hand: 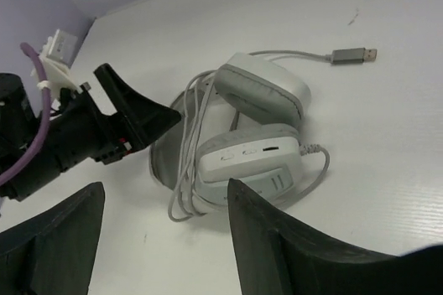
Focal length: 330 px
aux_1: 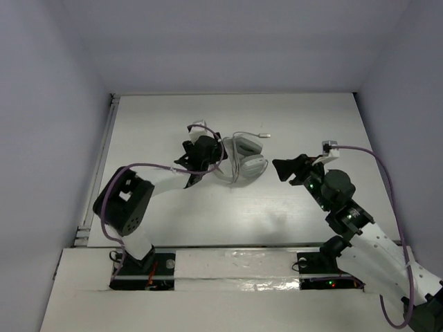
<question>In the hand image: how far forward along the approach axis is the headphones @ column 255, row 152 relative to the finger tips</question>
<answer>Roughly 10.6 cm.</answer>
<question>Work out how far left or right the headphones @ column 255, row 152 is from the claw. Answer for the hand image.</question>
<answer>That's 7.6 cm right.</answer>
